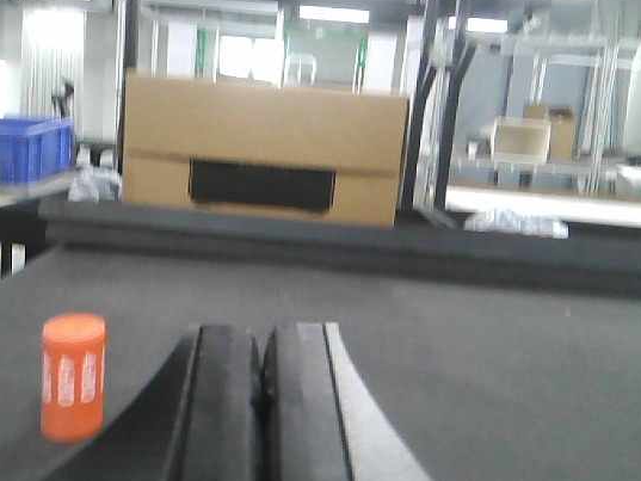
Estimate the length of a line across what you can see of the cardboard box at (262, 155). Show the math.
Actual size ≈ 20.0 cm
Edges: (257, 214), (268, 88)
Size in the image = sqrt((268 - 257)^2 + (214 - 88)^2) = 126 px
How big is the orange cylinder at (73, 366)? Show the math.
Actual size ≈ 9.0 cm
Edges: (71, 442), (75, 314)
Size in the image = sqrt((75 - 71)^2 + (442 - 314)^2) = 128 px
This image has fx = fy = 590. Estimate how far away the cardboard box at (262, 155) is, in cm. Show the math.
Distance = focal length * actual size / size in the image = 590 * 20.0 / 126 = 93.7 cm
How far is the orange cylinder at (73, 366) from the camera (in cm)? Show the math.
Distance = focal length * actual size / size in the image = 590 * 9.0 / 128 = 41.5 cm
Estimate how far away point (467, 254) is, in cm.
90.5
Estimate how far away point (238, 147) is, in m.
0.930
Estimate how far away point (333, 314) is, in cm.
72.9
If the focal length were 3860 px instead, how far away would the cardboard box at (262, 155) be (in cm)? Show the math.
Distance = focal length * actual size / size in the image = 3860 * 20.0 / 126 = 612.7 cm
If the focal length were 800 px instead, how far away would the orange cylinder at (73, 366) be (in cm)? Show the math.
Distance = focal length * actual size / size in the image = 800 * 9.0 / 128 = 56.2 cm
